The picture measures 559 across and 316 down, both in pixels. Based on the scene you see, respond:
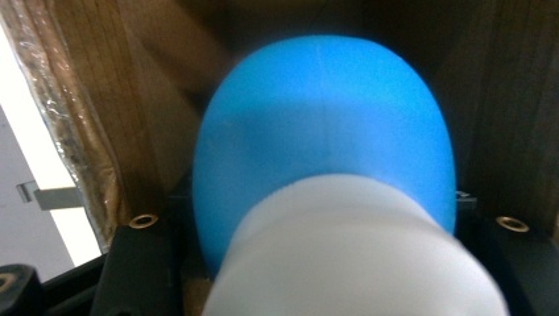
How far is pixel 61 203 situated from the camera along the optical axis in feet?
0.884

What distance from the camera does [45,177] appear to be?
0.859 ft

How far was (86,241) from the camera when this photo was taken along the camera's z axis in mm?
286

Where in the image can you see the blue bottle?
(317, 132)

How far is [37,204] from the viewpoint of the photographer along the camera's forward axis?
294 millimetres

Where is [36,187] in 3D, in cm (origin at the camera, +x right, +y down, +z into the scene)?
(-25.0, 3.0, 29.2)

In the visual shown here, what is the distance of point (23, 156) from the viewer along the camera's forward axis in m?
0.275

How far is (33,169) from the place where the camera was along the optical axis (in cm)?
25.9

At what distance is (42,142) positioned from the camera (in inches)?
9.83

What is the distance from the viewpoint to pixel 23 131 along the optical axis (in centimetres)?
24.8

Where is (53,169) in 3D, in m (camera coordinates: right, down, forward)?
(-0.206, 0.010, 0.259)
